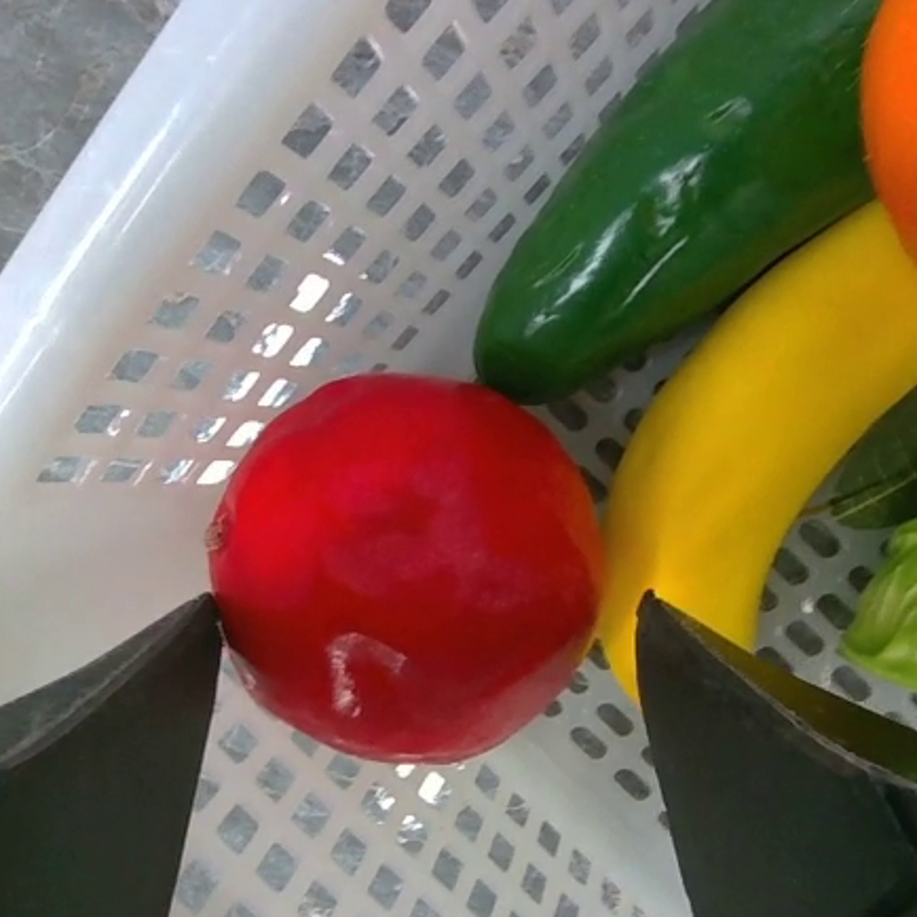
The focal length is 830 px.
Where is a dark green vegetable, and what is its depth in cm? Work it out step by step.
Location: (730, 157)
Edge pixels: (620, 106), (745, 284)
Span in the image = √((745 − 620)² + (284 − 106)²) = 218 px
Actual span ≈ 4.1 cm
Distance = focal length × actual span ÷ span in the image = 830 × 4.1 ÷ 218 = 15.6 cm
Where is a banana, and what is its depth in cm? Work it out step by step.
Location: (844, 326)
Edge pixels: (666, 386), (812, 491)
Span in the image = √((812 − 666)² + (491 − 386)²) = 180 px
Actual span ≈ 3.5 cm
Distance = focal length × actual span ÷ span in the image = 830 × 3.5 ÷ 180 = 16.1 cm
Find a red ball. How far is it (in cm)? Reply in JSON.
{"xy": [406, 539], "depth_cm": 13.2}
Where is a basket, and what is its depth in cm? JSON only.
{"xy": [294, 210], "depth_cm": 11.8}
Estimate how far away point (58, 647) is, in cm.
14.1
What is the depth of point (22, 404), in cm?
11.0
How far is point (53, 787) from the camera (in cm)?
8.4
